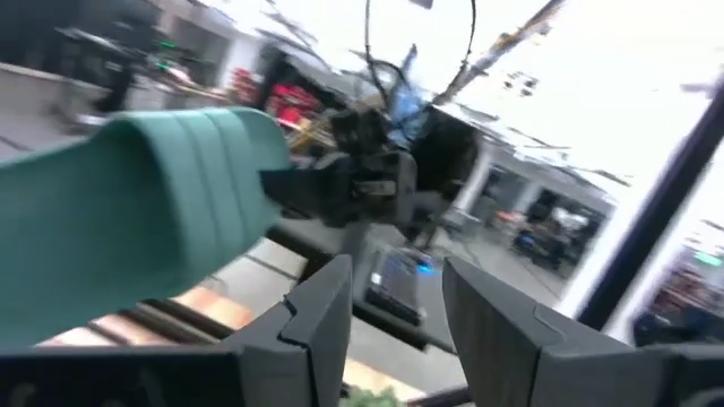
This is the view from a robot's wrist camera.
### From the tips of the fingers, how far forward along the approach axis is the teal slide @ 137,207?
roughly 10.9 centimetres

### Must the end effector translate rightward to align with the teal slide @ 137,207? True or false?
false

